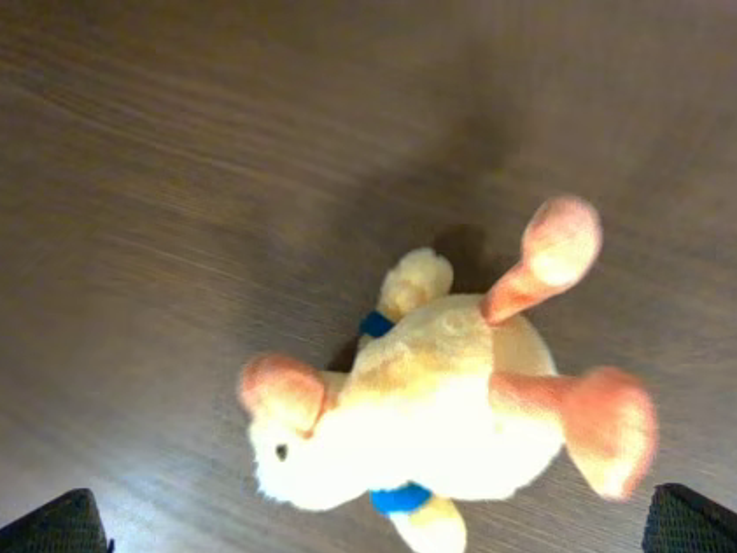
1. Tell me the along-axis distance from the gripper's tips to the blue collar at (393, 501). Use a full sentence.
The blue collar at (393, 501) lies ahead of the gripper tips, along the gripper axis, by 3.2 in.
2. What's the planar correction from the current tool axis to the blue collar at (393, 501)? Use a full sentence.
Aligning the claw with the blue collar at (393, 501) in the end effector's frame takes 0.2 in to the right and 2.9 in down.
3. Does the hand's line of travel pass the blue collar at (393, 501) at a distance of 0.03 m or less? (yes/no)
No.
